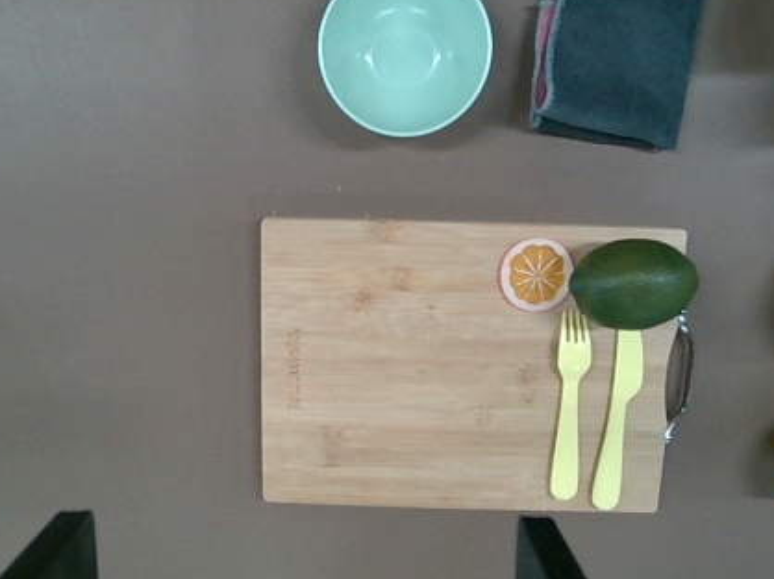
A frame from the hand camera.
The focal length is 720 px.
Where is the orange slice left-right relative to the gripper fingers, and how far? (Unit: meters) Use a full sentence.
The side offset from the fingertips to the orange slice works out to 0.151 m right.
In the camera's picture, would you move the gripper up or down to point at the orange slice? Use a full sentence.
In image space, the end effector points at the orange slice after moving up.
Along the line the hand is pointing, how far ahead of the fingertips does the cutting board located at (x=411, y=389) lie? (Unit: meters) Use a full sentence.
The approach depth from the fingertips to the cutting board located at (x=411, y=389) is about 0.407 m.
If the end effector should aim straight at the green bowl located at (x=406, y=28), what in-plane move is needed? (Unit: meters) Use a full sentence.
For a straight-on approach to the green bowl, shift the end effector 0.049 m right and 0.197 m up.
Which way is the cutting board located at (x=411, y=389) from the fingertips, left or right, and how far? (Unit: meters) Use a full sentence.
To be in line with the cutting board located at (x=411, y=389), the fingertips should slide 0.056 m right.
